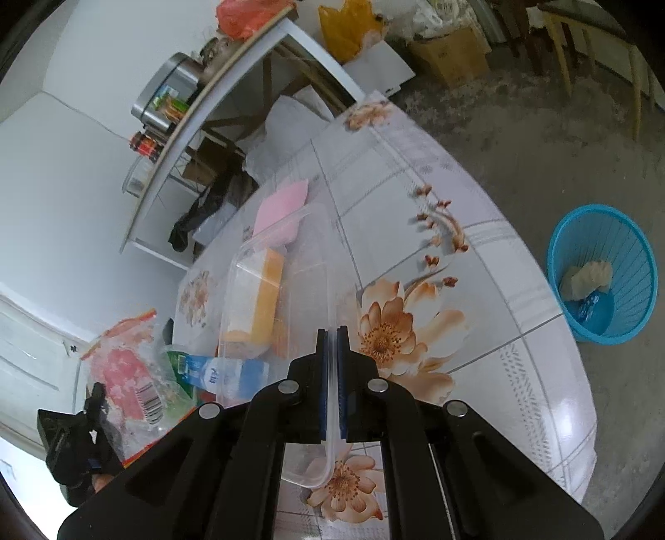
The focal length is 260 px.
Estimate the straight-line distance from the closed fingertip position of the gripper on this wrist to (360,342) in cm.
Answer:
8.1

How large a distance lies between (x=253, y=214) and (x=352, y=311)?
33.3 cm

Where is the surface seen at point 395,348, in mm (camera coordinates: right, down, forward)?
(49, 55, 180)

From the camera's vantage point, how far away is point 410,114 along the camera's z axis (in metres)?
1.038

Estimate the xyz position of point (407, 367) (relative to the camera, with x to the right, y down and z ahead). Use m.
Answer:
(0.056, 0.066, 0.167)

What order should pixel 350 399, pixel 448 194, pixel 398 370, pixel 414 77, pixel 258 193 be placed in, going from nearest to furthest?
pixel 350 399 < pixel 398 370 < pixel 448 194 < pixel 258 193 < pixel 414 77

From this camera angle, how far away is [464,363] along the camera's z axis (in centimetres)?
14.1

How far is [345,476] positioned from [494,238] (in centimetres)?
22.3

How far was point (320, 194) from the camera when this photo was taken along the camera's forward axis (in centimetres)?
33.2

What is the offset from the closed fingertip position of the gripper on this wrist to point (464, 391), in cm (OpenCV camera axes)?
(8.4, 3.8, 0.5)

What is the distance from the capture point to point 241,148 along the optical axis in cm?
118.7

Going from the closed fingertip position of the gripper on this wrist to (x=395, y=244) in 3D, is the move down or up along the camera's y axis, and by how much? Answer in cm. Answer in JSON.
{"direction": "up", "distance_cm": 6.3}

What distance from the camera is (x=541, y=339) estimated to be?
11.9 cm

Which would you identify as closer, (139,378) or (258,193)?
(139,378)

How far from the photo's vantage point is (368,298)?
0.706 feet

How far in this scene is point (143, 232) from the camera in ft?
4.512

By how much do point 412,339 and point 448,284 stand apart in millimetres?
47

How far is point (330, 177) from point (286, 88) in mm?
1321

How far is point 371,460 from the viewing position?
15.1 centimetres

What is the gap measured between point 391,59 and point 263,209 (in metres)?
1.315

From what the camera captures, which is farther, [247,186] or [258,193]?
[247,186]

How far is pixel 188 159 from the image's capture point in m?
1.431

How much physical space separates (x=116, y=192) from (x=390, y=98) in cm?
203.2

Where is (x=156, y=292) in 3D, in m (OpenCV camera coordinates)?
(-1.172, 0.123, 1.441)

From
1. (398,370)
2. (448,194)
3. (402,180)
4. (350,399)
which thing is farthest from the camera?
(402,180)

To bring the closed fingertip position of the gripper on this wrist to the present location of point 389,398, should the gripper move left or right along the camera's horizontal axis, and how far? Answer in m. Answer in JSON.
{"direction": "right", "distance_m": 0.018}

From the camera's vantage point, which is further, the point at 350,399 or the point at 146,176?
the point at 146,176
